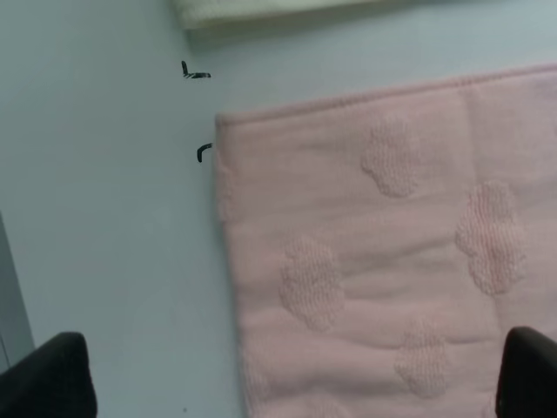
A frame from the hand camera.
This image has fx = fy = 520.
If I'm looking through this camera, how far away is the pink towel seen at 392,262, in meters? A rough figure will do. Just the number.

0.24

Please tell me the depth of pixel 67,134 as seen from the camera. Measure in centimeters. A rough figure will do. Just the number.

24

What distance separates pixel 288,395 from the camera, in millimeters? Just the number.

248

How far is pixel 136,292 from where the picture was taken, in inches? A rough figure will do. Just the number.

10

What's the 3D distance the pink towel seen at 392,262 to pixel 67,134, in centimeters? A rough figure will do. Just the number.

16

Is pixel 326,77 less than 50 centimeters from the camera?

yes

